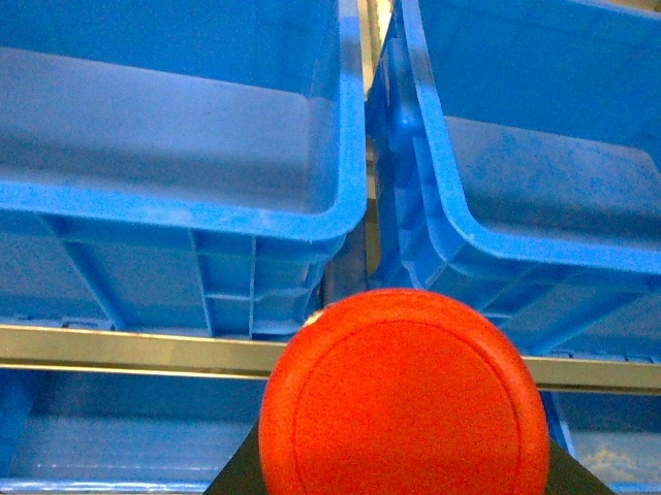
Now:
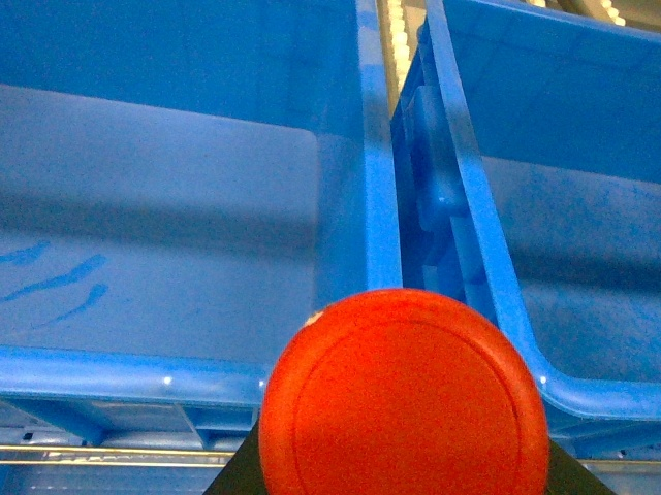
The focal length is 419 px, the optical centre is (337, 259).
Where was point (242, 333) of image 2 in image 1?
hidden
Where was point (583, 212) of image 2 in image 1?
[547, 168]
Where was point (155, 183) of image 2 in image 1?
[164, 135]
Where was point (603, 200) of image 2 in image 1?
[567, 158]
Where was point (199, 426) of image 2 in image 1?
[208, 294]
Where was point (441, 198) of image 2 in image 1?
[405, 121]
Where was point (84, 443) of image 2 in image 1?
[112, 328]
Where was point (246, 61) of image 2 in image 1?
[243, 27]
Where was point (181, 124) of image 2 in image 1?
[185, 86]
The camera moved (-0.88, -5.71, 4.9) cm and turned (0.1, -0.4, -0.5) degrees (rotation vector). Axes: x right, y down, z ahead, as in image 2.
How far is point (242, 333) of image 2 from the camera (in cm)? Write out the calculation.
In image 1: hidden, so can't triangulate
Depth ≈ 31.3 cm
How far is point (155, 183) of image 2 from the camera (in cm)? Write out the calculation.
In image 1: (164, 135)
Lens distortion: small
Without the rotation = (164, 135) rotated by (-0.1, 0.4, 0.5) degrees = (169, 135)
Parallax in y = 135 - 183 = -48 px
Pixels from centre = 135 - 259 = -124 px
Depth = (focal length × move down - pixels from centre × move ahead) / parallax = (419 × (-5.71) - (-124) × 4.9) / (-48) = (-2392.49 - (-607.6)) / (-48) = -1784.89 / (-48) = 37.2 cm
